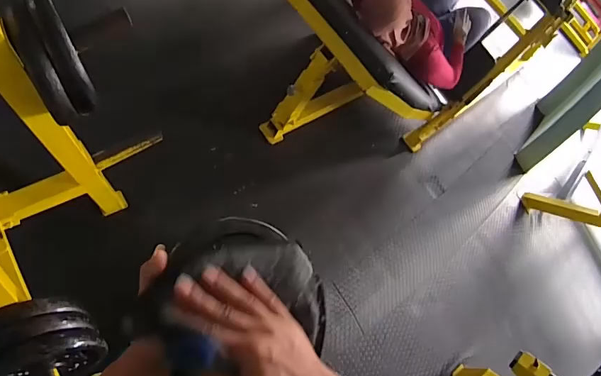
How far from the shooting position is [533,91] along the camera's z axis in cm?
263.1

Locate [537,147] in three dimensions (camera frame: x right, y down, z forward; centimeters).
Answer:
(144.8, -17.0, 235.7)

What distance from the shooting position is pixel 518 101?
8.167 feet

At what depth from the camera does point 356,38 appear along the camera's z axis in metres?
1.194

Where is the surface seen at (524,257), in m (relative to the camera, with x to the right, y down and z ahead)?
(1.134, 0.387, 1.979)

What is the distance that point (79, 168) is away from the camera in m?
0.991

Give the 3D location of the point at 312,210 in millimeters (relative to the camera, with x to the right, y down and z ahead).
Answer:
(48, 86, 1656)

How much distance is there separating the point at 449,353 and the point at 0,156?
6.235 feet

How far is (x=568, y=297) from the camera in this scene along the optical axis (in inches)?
79.45

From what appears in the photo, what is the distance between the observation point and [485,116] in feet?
7.278

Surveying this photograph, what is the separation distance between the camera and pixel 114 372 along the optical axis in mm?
361

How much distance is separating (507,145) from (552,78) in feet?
3.665

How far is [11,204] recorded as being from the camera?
0.959 meters

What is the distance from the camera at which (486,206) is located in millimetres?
2063
